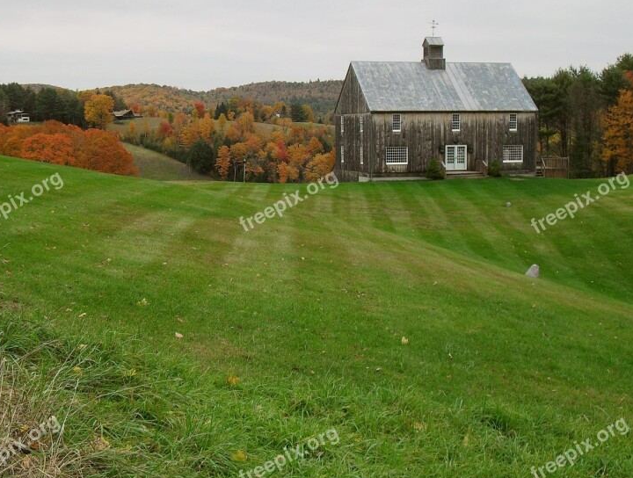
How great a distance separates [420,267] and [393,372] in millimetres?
7670

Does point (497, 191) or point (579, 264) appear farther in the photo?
point (497, 191)

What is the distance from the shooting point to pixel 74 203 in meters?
16.4

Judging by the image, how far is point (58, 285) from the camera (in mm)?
9263

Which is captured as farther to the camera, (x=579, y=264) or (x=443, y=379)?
(x=579, y=264)

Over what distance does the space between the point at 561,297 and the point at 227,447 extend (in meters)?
12.4

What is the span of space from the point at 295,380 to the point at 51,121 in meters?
67.5

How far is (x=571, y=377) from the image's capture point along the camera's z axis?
908 centimetres

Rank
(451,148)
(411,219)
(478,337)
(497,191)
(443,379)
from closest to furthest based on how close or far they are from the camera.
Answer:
1. (443,379)
2. (478,337)
3. (411,219)
4. (497,191)
5. (451,148)

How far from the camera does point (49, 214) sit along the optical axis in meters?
14.2

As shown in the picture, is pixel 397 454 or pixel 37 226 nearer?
pixel 397 454

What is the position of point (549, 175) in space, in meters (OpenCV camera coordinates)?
(19.36, -5.29, 50.41)

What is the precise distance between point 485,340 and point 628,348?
3049 millimetres

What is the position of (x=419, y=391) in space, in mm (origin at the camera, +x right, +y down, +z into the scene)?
(1262, 1864, 7443)

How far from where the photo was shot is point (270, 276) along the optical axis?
476 inches

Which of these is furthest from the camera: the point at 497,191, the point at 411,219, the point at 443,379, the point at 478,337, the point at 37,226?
the point at 497,191

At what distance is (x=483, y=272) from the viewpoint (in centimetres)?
1697

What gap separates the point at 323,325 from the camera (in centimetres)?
949

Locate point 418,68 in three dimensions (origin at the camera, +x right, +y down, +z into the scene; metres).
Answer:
(8.17, -13.77, 48.72)

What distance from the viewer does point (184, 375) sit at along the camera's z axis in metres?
6.22

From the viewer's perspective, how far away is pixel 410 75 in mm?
47905

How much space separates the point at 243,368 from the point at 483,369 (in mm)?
3595

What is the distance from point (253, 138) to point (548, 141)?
35.3 m
